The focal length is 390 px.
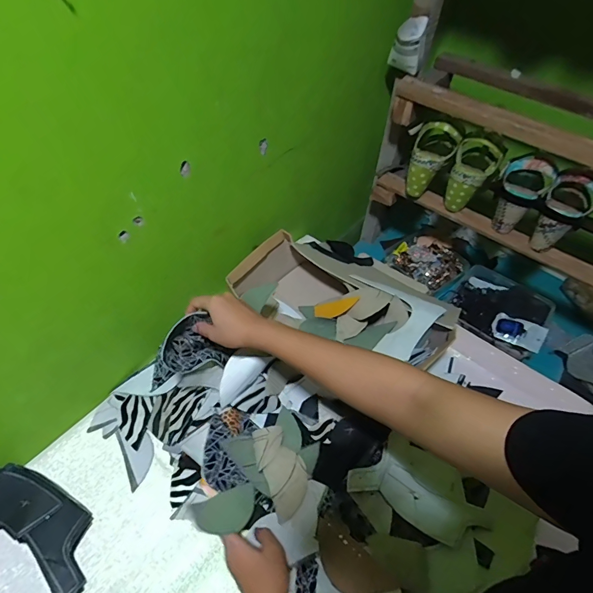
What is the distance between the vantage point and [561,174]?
2.159 ft

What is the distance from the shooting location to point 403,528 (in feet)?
1.707

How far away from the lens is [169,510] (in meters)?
0.529

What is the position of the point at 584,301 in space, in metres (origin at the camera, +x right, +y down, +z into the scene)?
(0.708, 0.013, 0.956)

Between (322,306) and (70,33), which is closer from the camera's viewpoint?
(70,33)

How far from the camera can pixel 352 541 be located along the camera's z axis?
0.497m

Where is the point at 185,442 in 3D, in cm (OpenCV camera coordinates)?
(-15.2, 19.8, 53.1)

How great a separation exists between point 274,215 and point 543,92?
0.547 m

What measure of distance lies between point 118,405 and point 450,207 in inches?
27.56

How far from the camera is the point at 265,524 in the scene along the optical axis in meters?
0.518

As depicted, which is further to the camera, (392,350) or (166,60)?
(392,350)

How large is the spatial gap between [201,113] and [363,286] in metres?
0.370

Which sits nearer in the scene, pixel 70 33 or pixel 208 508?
pixel 70 33

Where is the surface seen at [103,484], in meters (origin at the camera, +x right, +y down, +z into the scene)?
(-0.270, 0.263, 0.545)

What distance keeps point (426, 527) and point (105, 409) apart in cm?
49.3

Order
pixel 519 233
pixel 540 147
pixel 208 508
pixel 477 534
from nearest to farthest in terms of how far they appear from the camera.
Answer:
pixel 208 508 < pixel 477 534 < pixel 540 147 < pixel 519 233

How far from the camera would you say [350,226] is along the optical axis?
103.1 cm

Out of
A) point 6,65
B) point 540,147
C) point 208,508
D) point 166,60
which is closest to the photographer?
point 6,65

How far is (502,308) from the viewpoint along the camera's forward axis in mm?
883

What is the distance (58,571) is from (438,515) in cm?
48.2

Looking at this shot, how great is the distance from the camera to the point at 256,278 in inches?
31.84

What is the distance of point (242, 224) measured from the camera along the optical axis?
0.674m

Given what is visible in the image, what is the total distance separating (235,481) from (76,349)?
0.280 meters
